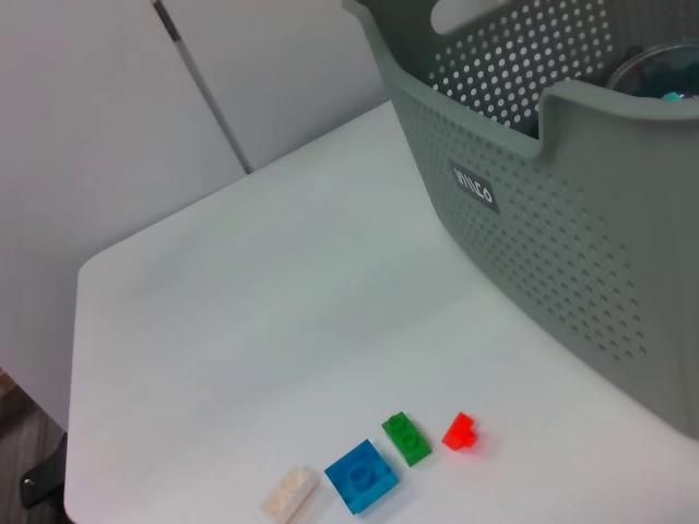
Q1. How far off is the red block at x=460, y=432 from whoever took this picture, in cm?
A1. 36.9 centimeters.

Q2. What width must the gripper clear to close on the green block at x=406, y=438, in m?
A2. 0.016 meters.

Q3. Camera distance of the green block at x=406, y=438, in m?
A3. 0.384 meters.

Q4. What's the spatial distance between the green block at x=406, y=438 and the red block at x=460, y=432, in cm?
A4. 3.3 centimeters.

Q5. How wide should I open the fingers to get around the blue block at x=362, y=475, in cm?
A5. 3.2 centimeters.

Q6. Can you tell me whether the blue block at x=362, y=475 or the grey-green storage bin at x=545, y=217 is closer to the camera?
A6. The grey-green storage bin.

